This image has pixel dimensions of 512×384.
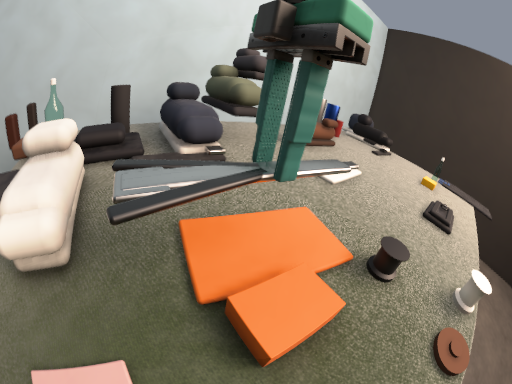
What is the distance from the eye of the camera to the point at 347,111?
252.7 centimetres

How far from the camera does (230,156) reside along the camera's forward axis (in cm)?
73.5

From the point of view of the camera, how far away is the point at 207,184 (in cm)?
17.4

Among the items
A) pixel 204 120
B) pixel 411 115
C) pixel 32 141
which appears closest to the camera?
pixel 32 141

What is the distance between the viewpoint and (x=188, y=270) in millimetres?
298

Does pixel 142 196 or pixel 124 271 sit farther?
pixel 124 271

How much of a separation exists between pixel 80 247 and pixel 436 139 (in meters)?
3.342

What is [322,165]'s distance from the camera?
0.272 metres

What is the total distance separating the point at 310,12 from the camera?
0.400ft

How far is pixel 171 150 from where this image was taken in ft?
2.281

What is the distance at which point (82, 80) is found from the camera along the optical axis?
898 mm

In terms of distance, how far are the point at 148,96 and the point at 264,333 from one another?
1.520 m

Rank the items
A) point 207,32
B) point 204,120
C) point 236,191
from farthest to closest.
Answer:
point 207,32 → point 204,120 → point 236,191

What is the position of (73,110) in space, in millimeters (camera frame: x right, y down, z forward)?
(-1199, -536, 955)

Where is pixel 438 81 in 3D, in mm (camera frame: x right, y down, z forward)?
(2439, -1477, 1808)

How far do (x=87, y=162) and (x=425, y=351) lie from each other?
91.0cm

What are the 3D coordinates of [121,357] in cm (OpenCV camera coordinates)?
(-15.5, 19.0, 15.6)

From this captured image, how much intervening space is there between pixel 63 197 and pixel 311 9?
39.1 cm

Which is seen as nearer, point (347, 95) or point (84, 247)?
point (84, 247)

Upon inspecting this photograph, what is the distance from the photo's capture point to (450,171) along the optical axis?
6.397ft

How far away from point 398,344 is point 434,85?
320.9 cm

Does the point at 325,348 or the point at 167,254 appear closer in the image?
the point at 325,348
